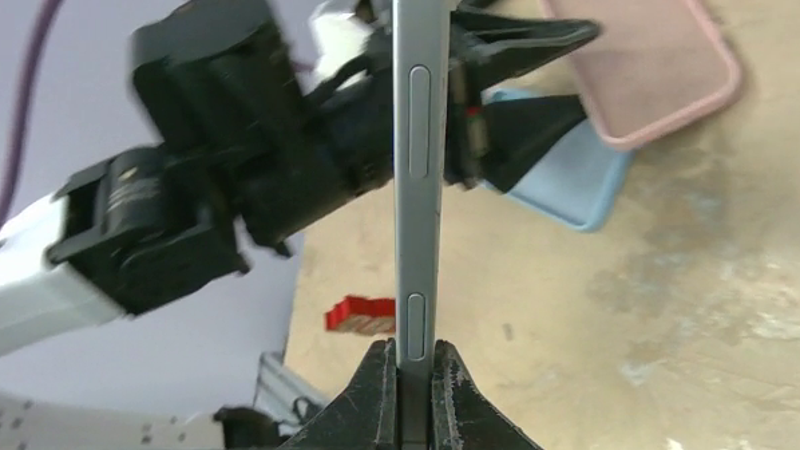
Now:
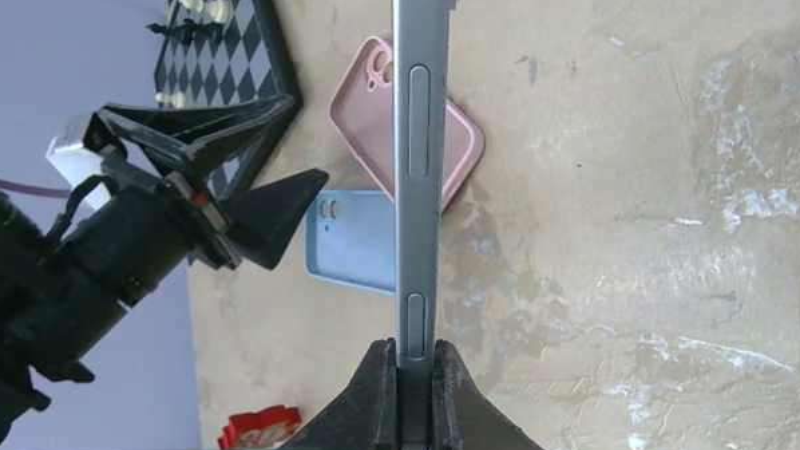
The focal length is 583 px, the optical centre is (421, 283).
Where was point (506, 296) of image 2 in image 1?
[715, 268]
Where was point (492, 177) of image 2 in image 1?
[747, 129]
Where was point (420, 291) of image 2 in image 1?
moved
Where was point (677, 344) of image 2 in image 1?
out of view
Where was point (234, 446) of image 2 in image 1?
[341, 325]
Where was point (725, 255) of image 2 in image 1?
out of view
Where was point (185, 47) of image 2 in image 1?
out of view
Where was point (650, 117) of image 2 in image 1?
out of view
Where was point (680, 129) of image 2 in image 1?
out of view
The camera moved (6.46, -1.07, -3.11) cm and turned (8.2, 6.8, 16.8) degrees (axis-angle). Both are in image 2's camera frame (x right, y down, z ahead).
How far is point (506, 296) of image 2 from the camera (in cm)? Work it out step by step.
In image 1: (715, 268)
Lens distortion: small
Corrected for the turn = (715, 268) rotated by (-8.2, -6.8, -16.8) degrees = (629, 279)
Parallax in x = 629 - 506 = 123 px
Pixels from centre = 629 - 421 = 208 px
Depth = (focal length * move right - pixels from centre * move ahead) / parallax = (583 * 6.46 - 208 * (-3.11)) / 123 = (3766.18 - (-646.88)) / 123 = 4413.06 / 123 = 35.9 cm
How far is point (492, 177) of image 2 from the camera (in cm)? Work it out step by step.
In image 1: (747, 129)
Lens distortion: small
Corrected for the turn = (747, 129) rotated by (-8.2, -6.8, -16.8) degrees = (612, 150)
Parallax in x = 612 - 492 = 120 px
Pixels from centre = 612 - 421 = 191 px
Depth = (focal length * move right - pixels from centre * move ahead) / parallax = (583 * 6.46 - 191 * (-3.11)) / 120 = (3766.18 - (-594.01)) / 120 = 4360.19 / 120 = 36.3 cm
